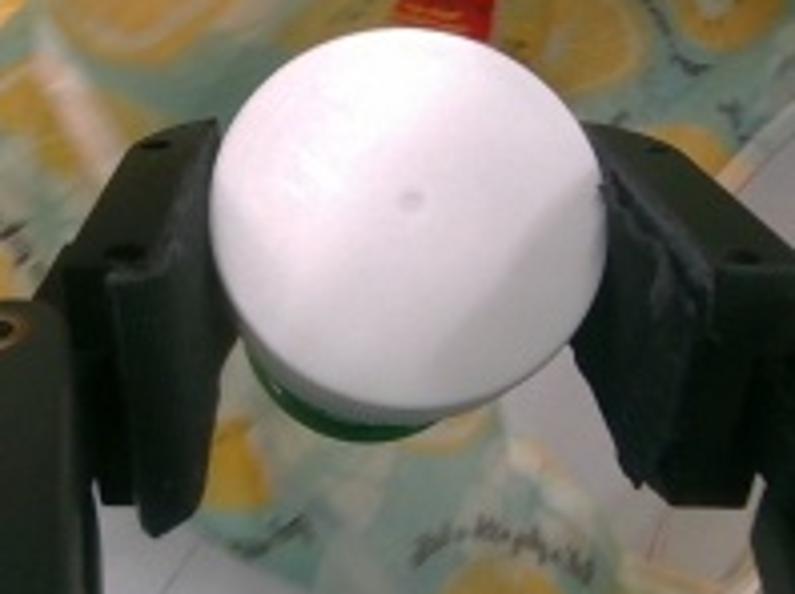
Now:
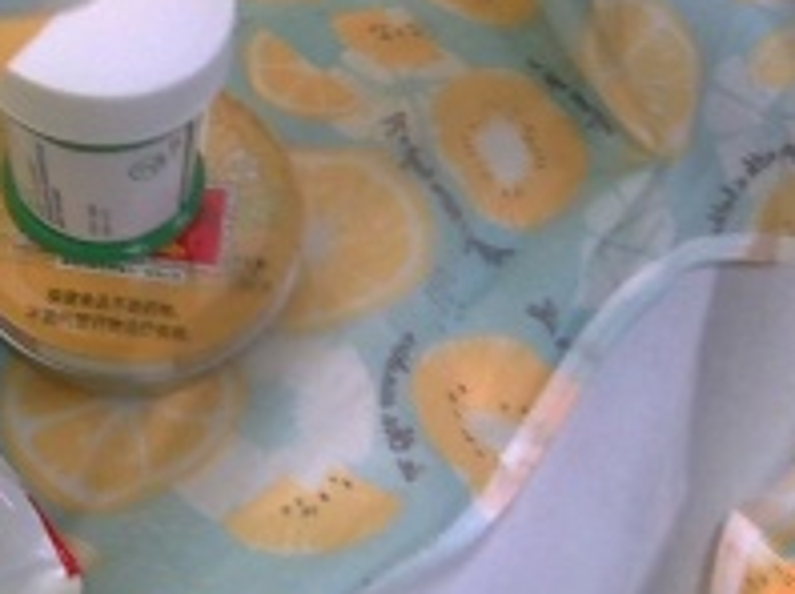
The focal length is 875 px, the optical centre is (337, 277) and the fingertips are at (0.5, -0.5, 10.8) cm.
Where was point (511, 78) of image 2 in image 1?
out of view
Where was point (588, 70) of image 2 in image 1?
out of view
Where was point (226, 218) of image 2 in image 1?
[496, 11]
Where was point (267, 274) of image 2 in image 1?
[526, 52]
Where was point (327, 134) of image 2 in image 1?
out of view
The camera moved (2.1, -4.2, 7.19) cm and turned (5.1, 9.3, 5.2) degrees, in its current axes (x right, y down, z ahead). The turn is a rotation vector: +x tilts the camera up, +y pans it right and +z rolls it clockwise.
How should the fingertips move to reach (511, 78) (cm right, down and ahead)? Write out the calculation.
Match in image 1: out of view, so can't triangulate
Depth by eye ≈ 24.0 cm
Right of the camera = (x - centre x) * depth / focal length = (511 - 337) * 24.0 / 875 = 4.8 cm
Down from the camera = (y - centre y) * depth / focal length = (78 - 277) * 24.0 / 875 = -5.5 cm
Offset = (right, down, depth) - fingertips = (4.8, -5.5, 24.0) - (0.5, -0.5, 10.8) = (4.3, -5.0, 13.2) cm
Is that point where the fingertips would close? no
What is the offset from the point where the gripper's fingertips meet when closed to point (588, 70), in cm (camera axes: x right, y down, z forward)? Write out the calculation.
Match in image 1: out of view, so can't triangulate
Depth by eye ≈ 22.1 cm
Right of the camera = (x - centre x) * depth / focal length = (588 - 337) * 22.1 / 875 = 6.3 cm
Down from the camera = (y - centre y) * depth / focal length = (70 - 277) * 22.1 / 875 = -5.2 cm
Offset = (right, down, depth) - fingertips = (6.3, -5.2, 22.1) - (0.5, -0.5, 10.8) = (5.8, -4.7, 11.3) cm
Is that point where the fingertips would close? no
